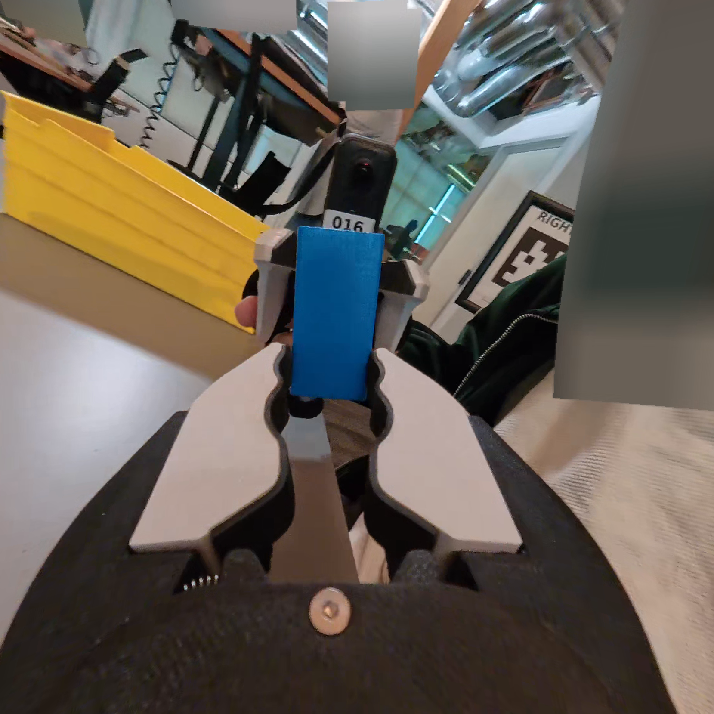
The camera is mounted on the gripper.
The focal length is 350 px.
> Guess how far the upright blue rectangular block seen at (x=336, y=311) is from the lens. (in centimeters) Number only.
12.1
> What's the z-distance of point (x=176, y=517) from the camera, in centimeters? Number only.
6.3
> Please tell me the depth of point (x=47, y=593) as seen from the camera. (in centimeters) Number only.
5.1
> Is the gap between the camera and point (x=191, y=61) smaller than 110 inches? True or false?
True.
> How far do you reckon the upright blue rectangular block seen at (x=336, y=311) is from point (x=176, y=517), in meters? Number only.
0.079
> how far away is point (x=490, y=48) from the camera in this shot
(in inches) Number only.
105.8
